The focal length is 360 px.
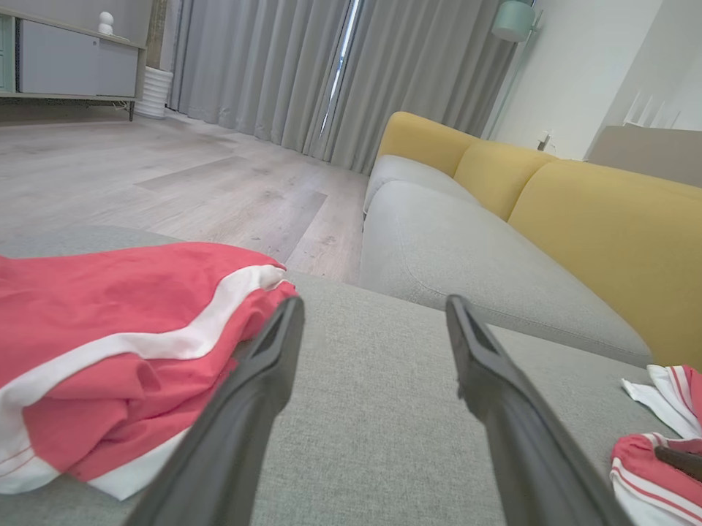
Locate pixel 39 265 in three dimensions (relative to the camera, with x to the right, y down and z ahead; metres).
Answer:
(-0.215, 0.002, 0.253)

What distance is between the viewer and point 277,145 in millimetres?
3540

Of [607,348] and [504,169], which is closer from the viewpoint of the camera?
[607,348]

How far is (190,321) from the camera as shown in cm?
24.9

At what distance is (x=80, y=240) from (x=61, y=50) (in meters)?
2.097

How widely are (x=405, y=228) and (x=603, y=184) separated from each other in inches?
27.58

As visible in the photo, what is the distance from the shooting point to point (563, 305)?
672 millimetres

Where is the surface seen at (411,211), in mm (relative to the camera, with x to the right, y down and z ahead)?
(176, -149, 1037)

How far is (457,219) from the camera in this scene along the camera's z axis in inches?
41.75

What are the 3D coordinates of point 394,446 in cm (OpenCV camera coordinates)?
(2.7, 11.6, 21.8)

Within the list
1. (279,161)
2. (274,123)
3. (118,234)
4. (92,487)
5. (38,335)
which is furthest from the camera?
(274,123)

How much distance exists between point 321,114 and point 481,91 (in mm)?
1506

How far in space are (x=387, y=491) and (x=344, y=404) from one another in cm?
6.3

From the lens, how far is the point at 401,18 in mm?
3133

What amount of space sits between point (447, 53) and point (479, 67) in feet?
1.029

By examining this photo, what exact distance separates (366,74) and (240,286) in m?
3.514

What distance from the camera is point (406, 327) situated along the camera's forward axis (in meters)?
0.367

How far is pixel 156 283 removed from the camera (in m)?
0.253

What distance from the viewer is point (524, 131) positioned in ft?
8.135

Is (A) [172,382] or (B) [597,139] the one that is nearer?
(A) [172,382]

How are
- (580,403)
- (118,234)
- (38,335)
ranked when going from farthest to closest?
(118,234), (580,403), (38,335)

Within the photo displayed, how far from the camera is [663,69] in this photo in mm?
1517
